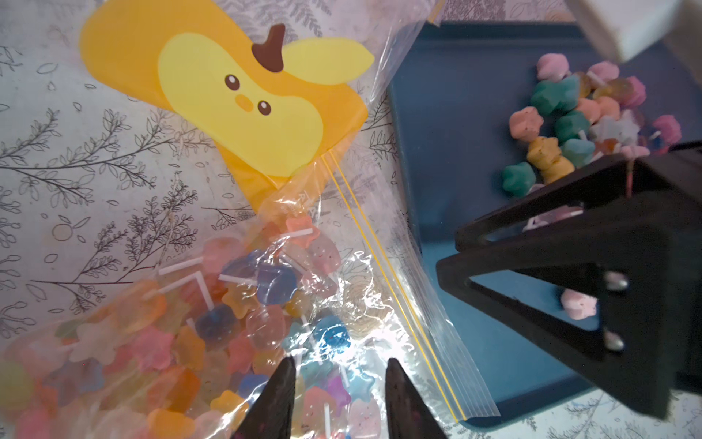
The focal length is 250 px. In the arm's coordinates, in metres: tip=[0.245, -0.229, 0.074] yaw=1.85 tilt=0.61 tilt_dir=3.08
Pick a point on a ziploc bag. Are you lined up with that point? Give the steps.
Ziploc bag: pixel (308, 285)
Spot straight below the gripper: (321, 326)
Gap right in the picture ≈ -0.008 m
Gap up in the picture ≈ 0.023 m
Picture right, in the arm's axes = (cos(yaw), sin(yaw)) = (cos(1.85), sin(1.85)) = (-0.276, 0.961)
Picture up, in the arm's axes = (-sin(yaw), cos(yaw)) = (-0.961, -0.276)
Move = gap right × picture right + gap up × picture up = -0.008 × (-0.276, 0.961) + 0.023 × (-0.961, -0.276) = (-0.020, -0.014) m
Goal = tip + move = (0.245, -0.229) + (-0.020, -0.014) = (0.225, -0.243) m
Length of the move = √((-0.020)² + (-0.014)²) = 0.024 m
Lined up (within 0.02 m)? 0.024 ≥ 0.02, so no
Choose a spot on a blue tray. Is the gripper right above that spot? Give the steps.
Blue tray: pixel (464, 79)
Spot straight below the gripper: (321, 326)
Gap right in the picture ≈ 0.109 m
Gap up in the picture ≈ 0.164 m
Picture right, in the arm's axes = (cos(yaw), sin(yaw)) = (cos(1.85), sin(1.85)) = (-0.276, 0.961)
Picture up, in the arm's axes = (-sin(yaw), cos(yaw)) = (-0.961, -0.276)
Move = gap right × picture right + gap up × picture up = 0.109 × (-0.276, 0.961) + 0.164 × (-0.961, -0.276) = (-0.188, 0.059) m
Goal = tip + move = (0.245, -0.229) + (-0.188, 0.059) = (0.057, -0.170) m
Length of the move = √((-0.188)² + 0.059²) = 0.197 m
Lined up (within 0.02 m)? 0.197 ≥ 0.02, so no
